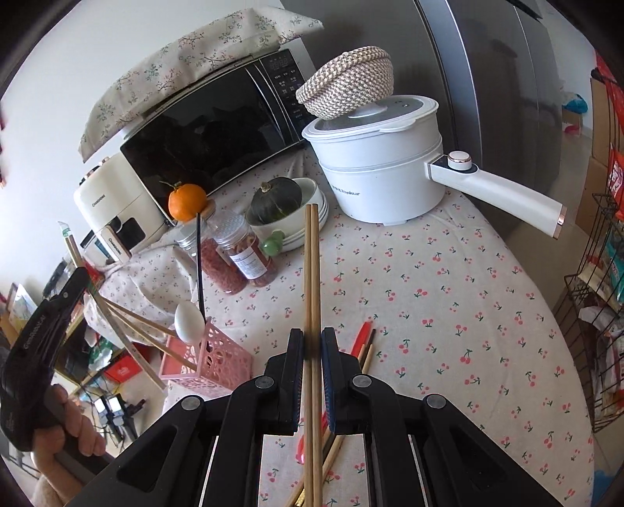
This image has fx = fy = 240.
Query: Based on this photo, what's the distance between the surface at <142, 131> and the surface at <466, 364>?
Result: ~68.5 centimetres
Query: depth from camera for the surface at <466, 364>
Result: Close to 20.7 centimetres.
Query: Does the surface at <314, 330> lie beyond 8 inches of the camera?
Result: No.
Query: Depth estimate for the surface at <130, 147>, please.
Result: About 35.5 centimetres.
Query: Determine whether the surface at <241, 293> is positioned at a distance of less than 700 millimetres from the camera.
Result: Yes.
